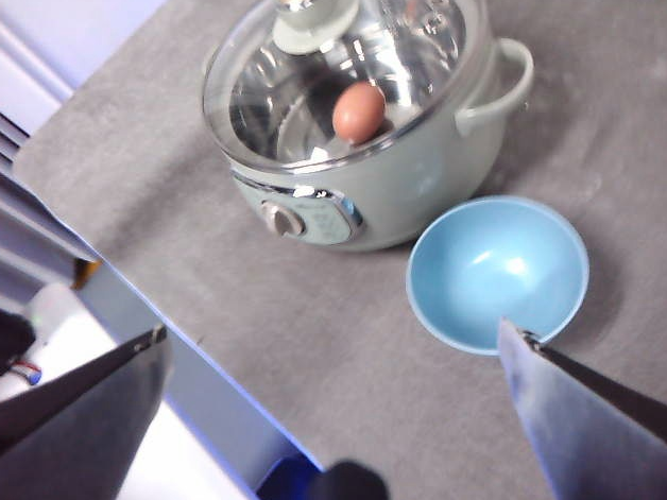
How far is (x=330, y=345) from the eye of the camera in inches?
16.32

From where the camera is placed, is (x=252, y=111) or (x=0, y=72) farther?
(x=0, y=72)

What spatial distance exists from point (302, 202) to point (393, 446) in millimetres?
194

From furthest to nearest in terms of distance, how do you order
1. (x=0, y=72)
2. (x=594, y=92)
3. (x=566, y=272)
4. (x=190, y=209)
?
(x=0, y=72)
(x=190, y=209)
(x=594, y=92)
(x=566, y=272)

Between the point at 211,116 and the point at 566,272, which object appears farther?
the point at 211,116

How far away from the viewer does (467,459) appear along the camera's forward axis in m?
0.335

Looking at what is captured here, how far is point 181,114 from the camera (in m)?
0.663

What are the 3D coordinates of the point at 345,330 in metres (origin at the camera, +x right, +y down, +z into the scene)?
(0.011, 0.070, 0.416)

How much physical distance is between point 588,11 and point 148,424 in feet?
1.863

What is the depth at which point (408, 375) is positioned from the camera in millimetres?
378

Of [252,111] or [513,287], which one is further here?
[252,111]

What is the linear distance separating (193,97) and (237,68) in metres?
0.252

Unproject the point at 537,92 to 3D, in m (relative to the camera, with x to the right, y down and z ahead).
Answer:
(0.199, -0.154, 0.466)

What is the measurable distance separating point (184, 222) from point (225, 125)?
0.182 m

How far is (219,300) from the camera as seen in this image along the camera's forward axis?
1.579ft

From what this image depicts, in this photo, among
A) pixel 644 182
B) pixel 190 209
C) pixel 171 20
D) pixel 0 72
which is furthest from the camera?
pixel 0 72

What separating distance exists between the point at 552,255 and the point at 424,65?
21.0cm

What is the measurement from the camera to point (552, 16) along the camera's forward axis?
1.666 feet

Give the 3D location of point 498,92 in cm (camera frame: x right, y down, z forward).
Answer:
(12.1, -11.6, 35.1)

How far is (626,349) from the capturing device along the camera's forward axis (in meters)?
0.333

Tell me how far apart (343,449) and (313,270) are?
164 mm

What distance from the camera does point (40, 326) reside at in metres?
0.566

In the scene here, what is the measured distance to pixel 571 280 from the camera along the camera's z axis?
32.2 cm
